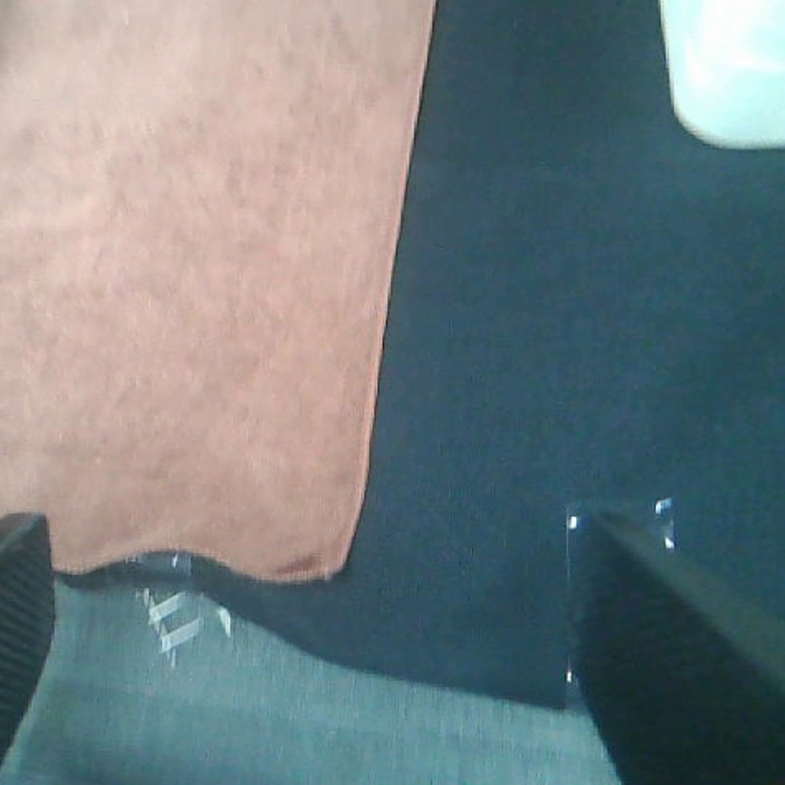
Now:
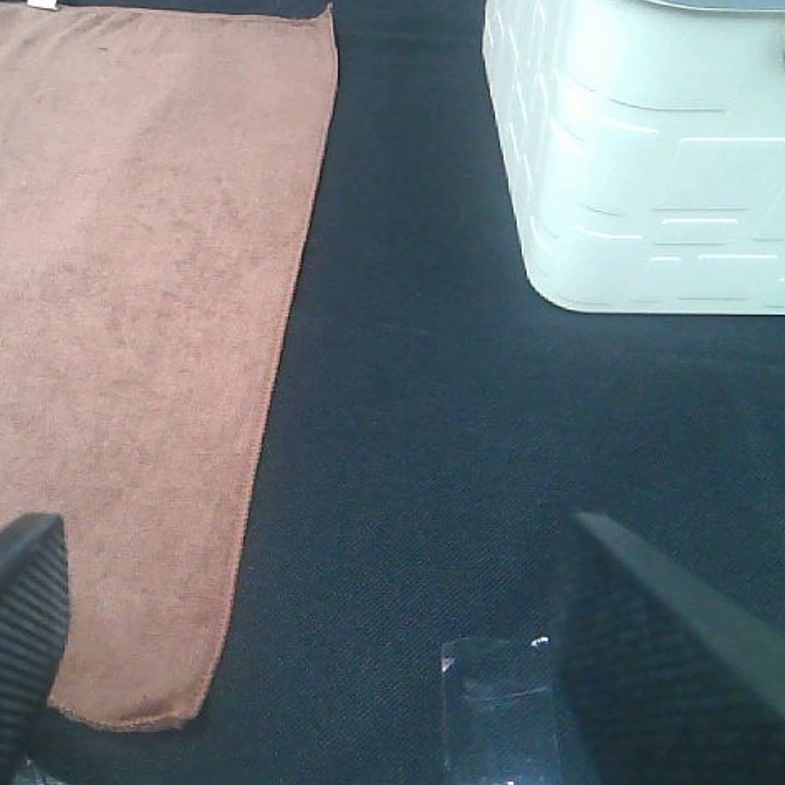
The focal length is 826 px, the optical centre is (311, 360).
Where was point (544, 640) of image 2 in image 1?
[667, 502]
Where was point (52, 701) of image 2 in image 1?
[218, 557]
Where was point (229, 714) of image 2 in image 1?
[371, 563]
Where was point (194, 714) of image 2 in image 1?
[340, 567]
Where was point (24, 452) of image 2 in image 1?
[165, 322]
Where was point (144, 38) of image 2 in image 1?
out of view
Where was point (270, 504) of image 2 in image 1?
[399, 369]
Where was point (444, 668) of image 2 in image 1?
[571, 525]
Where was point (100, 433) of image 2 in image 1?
[232, 300]
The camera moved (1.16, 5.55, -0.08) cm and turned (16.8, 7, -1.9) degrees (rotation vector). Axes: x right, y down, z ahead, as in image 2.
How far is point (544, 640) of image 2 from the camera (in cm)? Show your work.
In image 1: (667, 502)
Lens distortion: small
Corrected for the turn = (667, 502) rotated by (-16.8, -7, 1.9) degrees = (572, 771)
Disparity in y = 771 − 640 = 131 px
Pixels from centre = 771 − 360 = 411 px
Depth = (focal length × move down − pixels from centre × move ahead) ÷ disparity = (826 × 5.55 − 411 × (-0.08)) ÷ 131 = (4584.3 − (-32.88)) ÷ 131 = 4617.18 ÷ 131 = 35.2 cm
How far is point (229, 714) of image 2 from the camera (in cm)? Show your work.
In image 1: (371, 563)
Lens distortion: small
Corrected for the turn = (371, 563) rotated by (-16.8, -7, 1.9) degrees = (258, 849)
Disparity in y = 849 − 714 = 135 px
Pixels from centre = 849 − 360 = 489 px
Depth = (focal length × move down − pixels from centre × move ahead) ÷ disparity = (826 × 5.55 − 489 × (-0.08)) ÷ 135 = (4584.3 − (-39.12)) ÷ 135 = 4623.42 ÷ 135 = 34.2 cm
